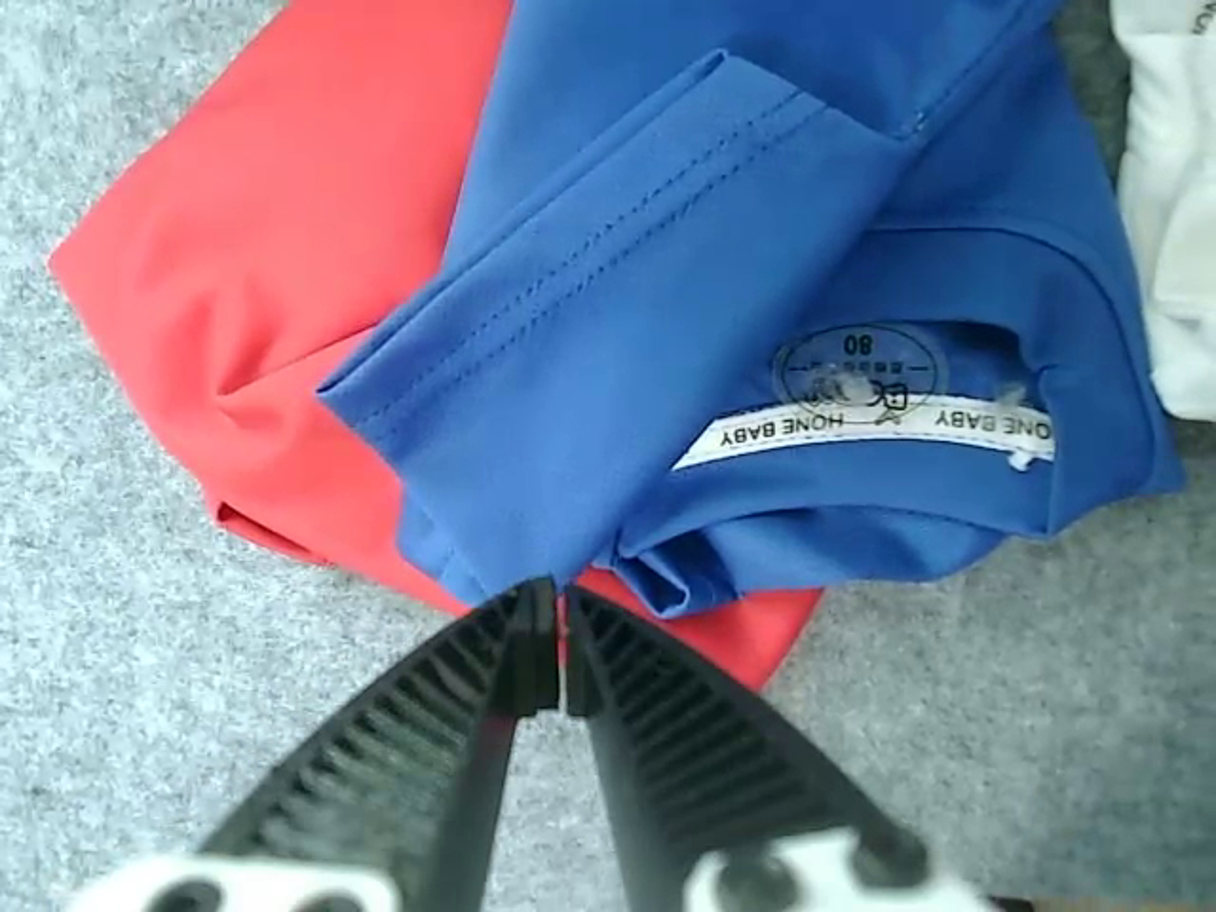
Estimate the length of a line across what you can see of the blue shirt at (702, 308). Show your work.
Physical size ~ 14.9 cm
Edges: (401, 308), (1137, 308)
Size in the image = 1137 - 401 = 736 px
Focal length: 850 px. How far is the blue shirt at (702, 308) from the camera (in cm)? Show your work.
Distance = focal length * physical size / size in the image = 850 * 14.9 / 736 = 17.2 cm
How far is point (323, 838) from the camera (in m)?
0.081
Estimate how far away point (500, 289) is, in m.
0.167
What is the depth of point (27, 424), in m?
0.255
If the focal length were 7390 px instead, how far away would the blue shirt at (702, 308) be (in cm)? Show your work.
Distance = focal length * physical size / size in the image = 7390 * 14.9 / 736 = 149.6 cm
